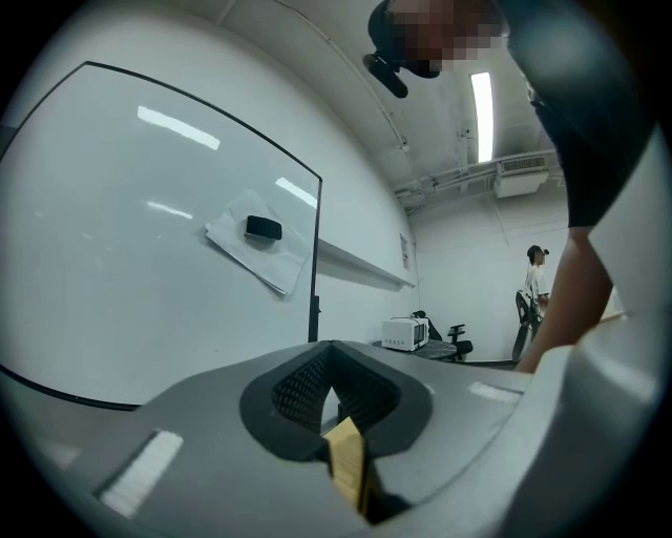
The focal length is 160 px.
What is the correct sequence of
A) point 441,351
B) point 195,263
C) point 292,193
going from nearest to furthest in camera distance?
point 195,263 < point 292,193 < point 441,351

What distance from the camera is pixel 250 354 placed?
0.382 meters

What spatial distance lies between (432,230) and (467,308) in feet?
5.768

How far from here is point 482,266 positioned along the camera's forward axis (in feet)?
7.699

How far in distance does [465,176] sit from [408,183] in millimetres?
1199

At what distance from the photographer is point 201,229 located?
12.91 inches

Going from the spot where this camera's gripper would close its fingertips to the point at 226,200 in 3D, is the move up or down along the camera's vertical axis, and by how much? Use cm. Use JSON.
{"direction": "up", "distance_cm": 24.8}

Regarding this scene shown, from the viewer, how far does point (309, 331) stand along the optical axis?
0.564 meters

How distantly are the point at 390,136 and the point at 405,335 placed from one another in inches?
97.38

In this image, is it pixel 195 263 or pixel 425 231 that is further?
pixel 425 231

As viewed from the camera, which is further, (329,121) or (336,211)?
(329,121)

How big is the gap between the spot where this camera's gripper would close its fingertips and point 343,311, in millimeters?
1244

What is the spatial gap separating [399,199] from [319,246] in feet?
9.179

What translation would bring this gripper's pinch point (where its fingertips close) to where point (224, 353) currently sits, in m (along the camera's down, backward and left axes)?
(0.170, -0.218, 0.295)

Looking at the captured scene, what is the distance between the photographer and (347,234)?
1.222 meters

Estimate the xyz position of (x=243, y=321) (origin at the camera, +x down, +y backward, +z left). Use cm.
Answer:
(14.8, -38.6, 25.4)

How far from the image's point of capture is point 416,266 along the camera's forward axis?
3168 mm

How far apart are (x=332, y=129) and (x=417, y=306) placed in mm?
3244

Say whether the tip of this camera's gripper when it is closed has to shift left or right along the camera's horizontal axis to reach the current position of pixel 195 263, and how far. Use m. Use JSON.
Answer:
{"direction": "left", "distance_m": 0.349}

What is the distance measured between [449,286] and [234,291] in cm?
340.6

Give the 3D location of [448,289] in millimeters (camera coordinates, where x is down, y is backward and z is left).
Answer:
(434, -2680, -2199)

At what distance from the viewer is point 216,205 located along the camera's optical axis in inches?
14.28

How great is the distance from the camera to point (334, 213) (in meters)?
1.134

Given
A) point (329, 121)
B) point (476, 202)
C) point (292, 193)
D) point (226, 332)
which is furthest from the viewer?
point (476, 202)

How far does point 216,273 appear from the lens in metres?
0.351

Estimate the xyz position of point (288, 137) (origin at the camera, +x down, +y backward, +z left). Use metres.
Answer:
(-0.876, -0.864, 0.319)

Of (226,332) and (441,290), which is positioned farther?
(441,290)
